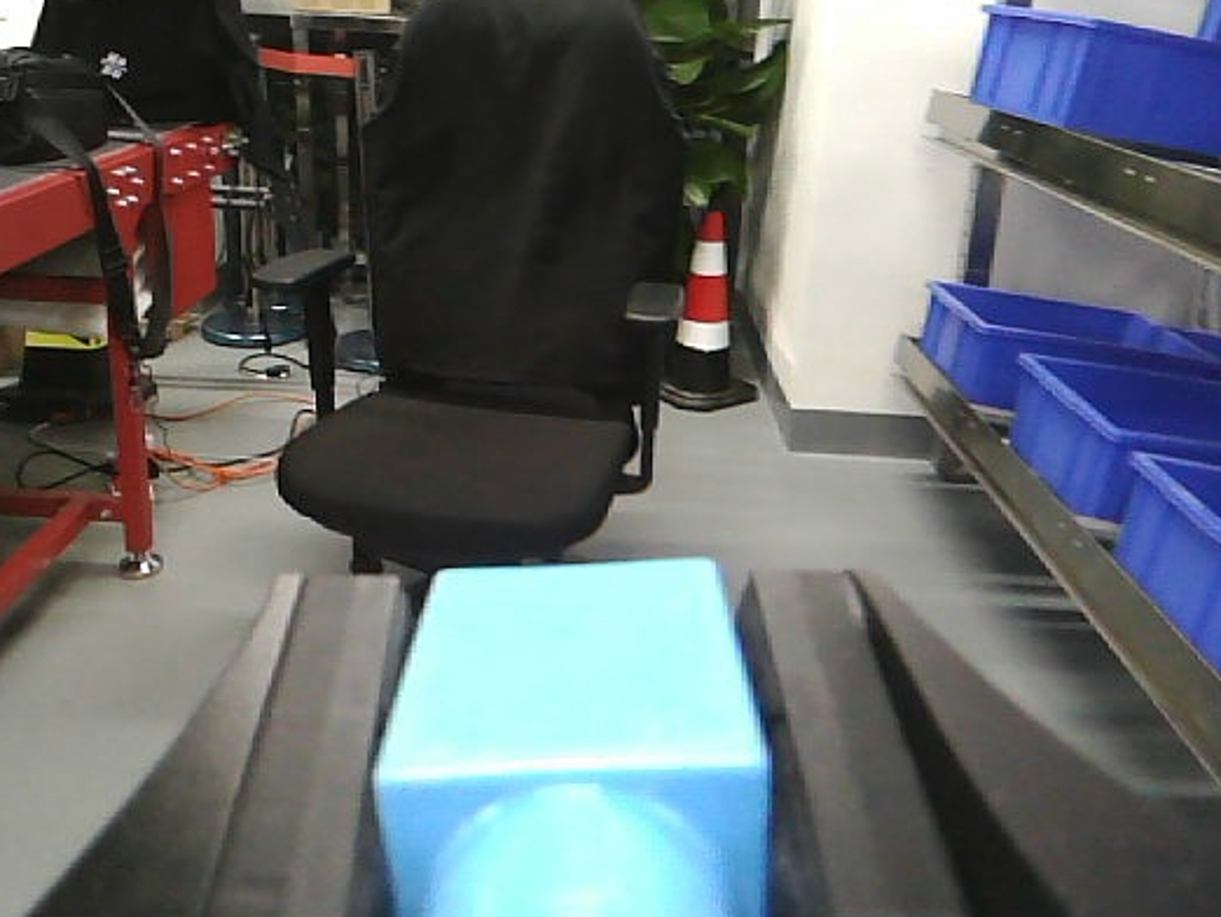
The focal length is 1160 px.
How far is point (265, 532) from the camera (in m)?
2.285
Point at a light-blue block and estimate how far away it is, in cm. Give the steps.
Position in the image: (576, 735)
Edges: (380, 750), (768, 750)
Apparent size = 768 − 380 = 388 px
Physical size ≈ 2.8 cm
Distance = focal length × physical size / apparent size = 1160 × 2.8 / 388 = 8.4 cm
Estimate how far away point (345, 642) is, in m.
0.095
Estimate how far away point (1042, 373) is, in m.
1.896
